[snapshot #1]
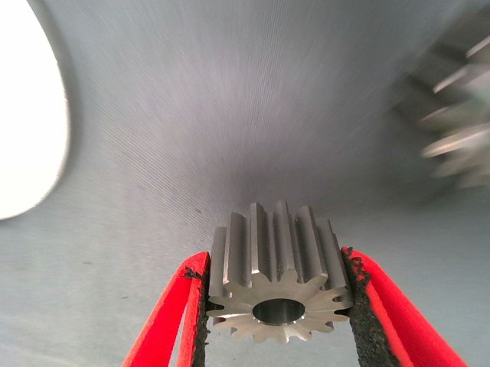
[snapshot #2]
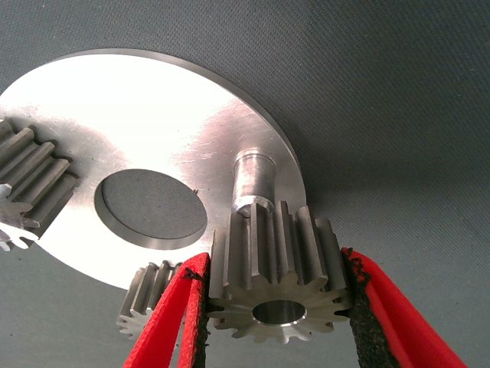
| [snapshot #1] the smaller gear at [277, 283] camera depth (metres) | 0.075 |
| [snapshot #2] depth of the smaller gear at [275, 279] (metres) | 0.074 |
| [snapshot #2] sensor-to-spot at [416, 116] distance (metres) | 0.104 |
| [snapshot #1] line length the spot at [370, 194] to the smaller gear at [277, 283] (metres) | 0.068 |
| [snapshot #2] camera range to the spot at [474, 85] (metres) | 0.098 |
